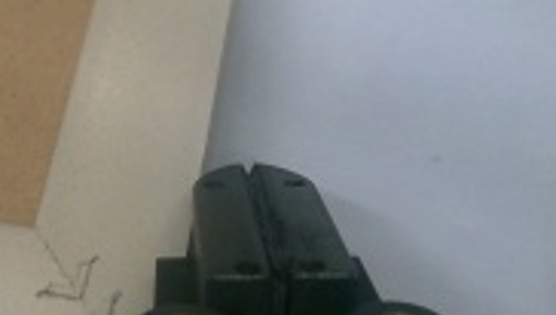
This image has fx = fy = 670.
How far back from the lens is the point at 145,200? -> 0.105 m.
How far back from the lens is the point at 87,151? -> 0.108 m.
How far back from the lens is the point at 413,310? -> 0.076 m.
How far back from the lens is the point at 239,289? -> 0.075 m.
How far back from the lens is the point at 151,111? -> 0.111 m.
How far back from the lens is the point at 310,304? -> 0.077 m.
